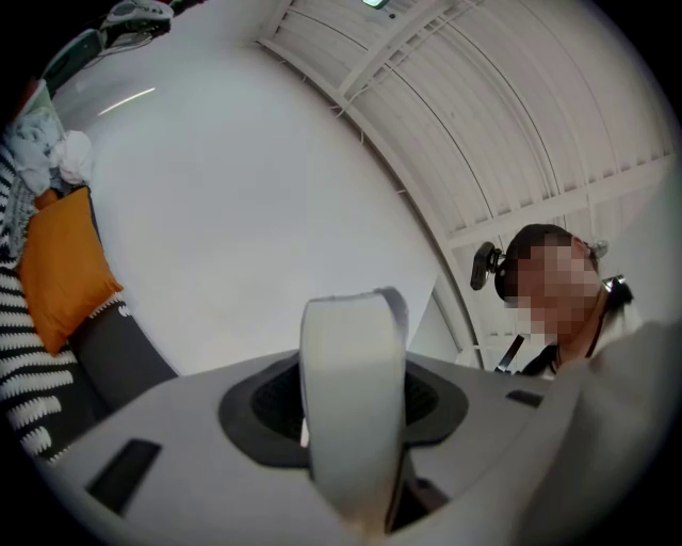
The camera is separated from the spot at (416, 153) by 56.7 centimetres.
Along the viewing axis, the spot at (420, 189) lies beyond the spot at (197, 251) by 31.4 centimetres.
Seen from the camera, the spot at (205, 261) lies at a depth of 29.8 centimetres.
